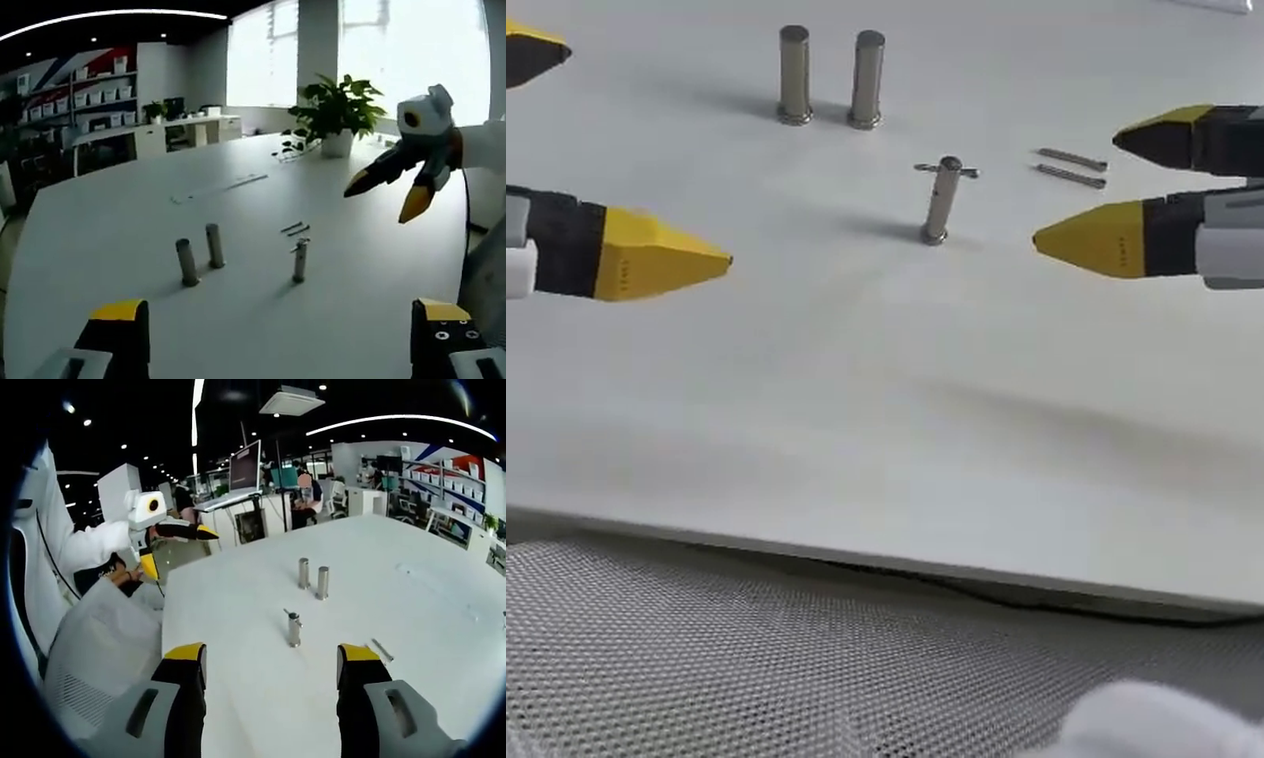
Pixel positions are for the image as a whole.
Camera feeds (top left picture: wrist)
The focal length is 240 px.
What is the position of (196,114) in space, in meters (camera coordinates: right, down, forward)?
(-1.007, -1.327, 3.953)

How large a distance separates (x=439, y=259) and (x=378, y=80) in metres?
2.50

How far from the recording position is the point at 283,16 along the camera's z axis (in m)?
2.94

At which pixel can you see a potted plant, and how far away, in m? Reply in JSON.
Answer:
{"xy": [334, 110], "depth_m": 0.895}

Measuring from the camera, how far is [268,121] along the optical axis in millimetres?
3720

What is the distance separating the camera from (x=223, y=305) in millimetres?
269

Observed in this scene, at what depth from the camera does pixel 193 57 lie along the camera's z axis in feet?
16.71

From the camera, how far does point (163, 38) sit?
15.483 ft

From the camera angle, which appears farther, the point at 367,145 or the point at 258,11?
the point at 258,11

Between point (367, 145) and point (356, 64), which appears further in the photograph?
point (356, 64)

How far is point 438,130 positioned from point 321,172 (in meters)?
0.54

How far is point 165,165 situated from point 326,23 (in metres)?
2.77

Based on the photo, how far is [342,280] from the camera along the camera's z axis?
300mm

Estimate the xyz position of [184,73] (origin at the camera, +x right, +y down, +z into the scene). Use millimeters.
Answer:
(-1775, -2955, 5372)

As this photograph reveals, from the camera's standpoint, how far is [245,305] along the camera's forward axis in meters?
0.27

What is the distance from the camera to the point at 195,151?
1142 mm

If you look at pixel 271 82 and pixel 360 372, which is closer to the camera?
pixel 360 372

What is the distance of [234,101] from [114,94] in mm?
2742
